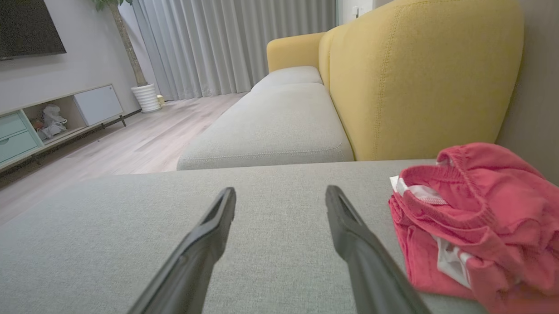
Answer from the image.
distance camera the spot at (466,237)
Report lengths in cm.
17
Tell me how far into the scene the spot at (206,249) sits, measured from the camera. Report lengths in cm.
7
Depth estimate for the spot at (389,188), please. Report lengths in cm.
36
what is distance of the spot at (186,59) to the camera
Report lengths in cm.
374
